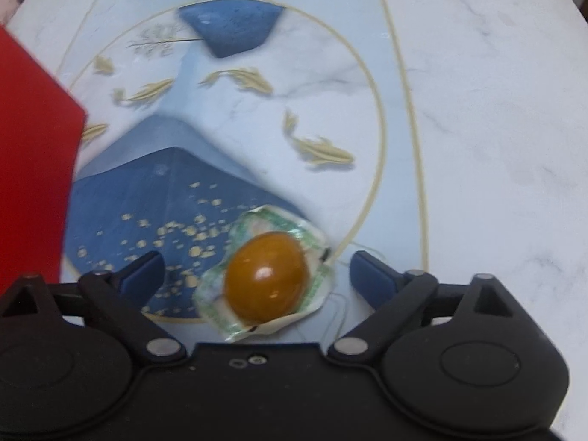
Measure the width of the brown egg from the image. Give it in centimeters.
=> I'd put it at 3.6cm.
